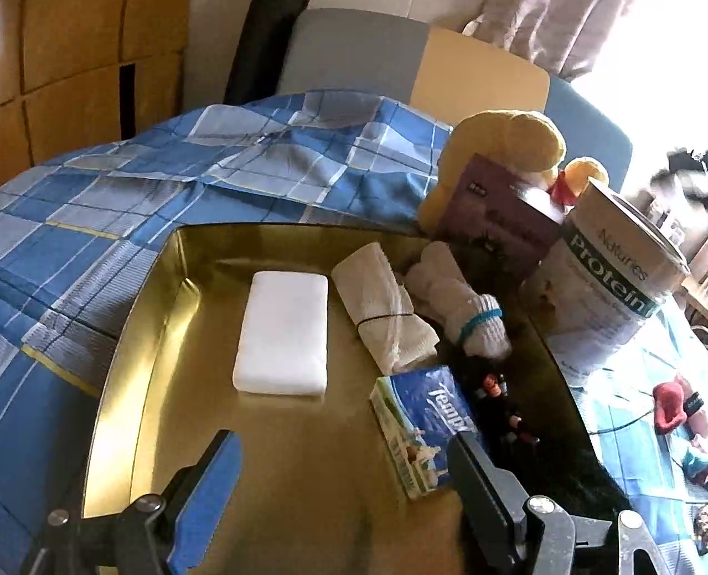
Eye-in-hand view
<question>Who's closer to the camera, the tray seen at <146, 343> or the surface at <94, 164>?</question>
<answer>The tray seen at <146, 343></answer>
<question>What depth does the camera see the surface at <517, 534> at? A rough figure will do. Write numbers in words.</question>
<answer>Six centimetres</answer>
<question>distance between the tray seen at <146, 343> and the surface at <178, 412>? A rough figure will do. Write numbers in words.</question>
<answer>Five centimetres</answer>
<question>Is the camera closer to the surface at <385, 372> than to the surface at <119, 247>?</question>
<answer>Yes</answer>
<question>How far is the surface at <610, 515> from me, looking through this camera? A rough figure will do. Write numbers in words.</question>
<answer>Eleven centimetres</answer>
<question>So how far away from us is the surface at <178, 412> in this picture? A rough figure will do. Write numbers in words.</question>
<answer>Eighteen centimetres</answer>
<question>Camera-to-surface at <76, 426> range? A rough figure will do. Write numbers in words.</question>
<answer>Fifteen centimetres</answer>
